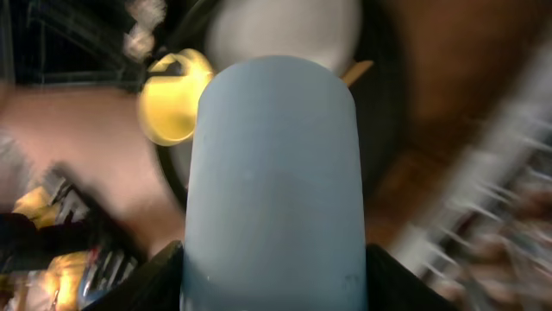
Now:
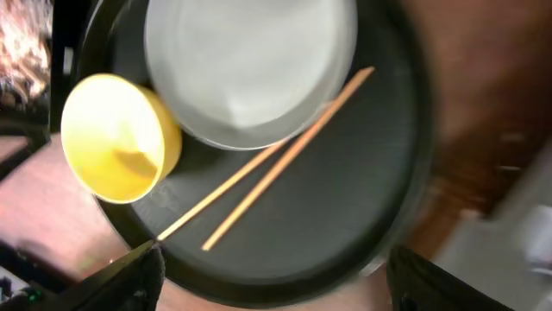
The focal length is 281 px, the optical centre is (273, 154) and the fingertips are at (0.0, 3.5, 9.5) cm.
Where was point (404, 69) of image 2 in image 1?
[390, 66]
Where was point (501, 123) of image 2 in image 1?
[463, 111]
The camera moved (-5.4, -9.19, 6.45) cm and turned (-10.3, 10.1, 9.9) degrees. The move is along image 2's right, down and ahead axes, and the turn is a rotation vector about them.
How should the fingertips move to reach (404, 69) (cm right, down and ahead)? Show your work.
In image 1: (390, 66)
Lens distortion: small
Without the rotation = (390, 66) rotated by (10.3, -10.1, -9.9) degrees = (321, -3)
Shift in x = 321 - 404 = -83 px
Pixels from centre = 321 - 273 = 48 px
Depth = (focal length * move right - pixels from centre * move ahead) / shift = (281 * (-5.4) - 48 * 6.45) / (-83) = (-1517.4 - 309.6) / (-83) = -1827 / (-83) = 22.0 cm
Right of the camera = (x - centre x) * depth / focal length = (404 - 273) * 22.0 / 281 = 10.3 cm
Down from the camera = (y - centre y) * depth / focal length = (69 - 154) * 22.0 / 281 = -6.7 cm
From the fingertips = (right, down, depth) - fingertips = (10.3, -6.7, 22.0) - (0.0, 3.5, 9.5) = (10.3, -10.2, 12.5) cm
Is that point where the fingertips would close? no
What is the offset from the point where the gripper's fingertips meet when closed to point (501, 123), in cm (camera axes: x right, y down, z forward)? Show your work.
In image 1: (463, 111)
Lens distortion: small
Without the rotation = (463, 111) rotated by (10.3, -10.1, -9.9) degrees = (392, 37)
Shift in x = 392 - 501 = -109 px
Pixels from centre = 392 - 273 = 119 px
Depth = (focal length * move right - pixels from centre * move ahead) / shift = (281 * (-5.4) - 119 * 6.45) / (-109) = (-1517.4 - 767.55) / (-109) = -2284.95 / (-109) = 21.0 cm
Right of the camera ~ 17.3 cm
Down from the camera ~ -2.3 cm
From the fingertips = (right, down, depth) - fingertips = (17.3, -2.3, 21.0) - (0.0, 3.5, 9.5) = (17.3, -5.8, 11.5) cm
Is that point where the fingertips would close? no
